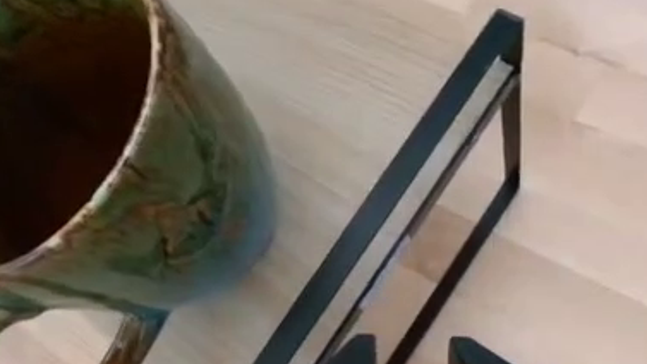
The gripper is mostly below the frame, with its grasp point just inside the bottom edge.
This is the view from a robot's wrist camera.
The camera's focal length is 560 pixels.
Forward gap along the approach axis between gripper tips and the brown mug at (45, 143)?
About 110mm along the axis.
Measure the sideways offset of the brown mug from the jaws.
For the brown mug: 129mm to the left.
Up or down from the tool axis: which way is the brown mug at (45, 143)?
You'd move up.
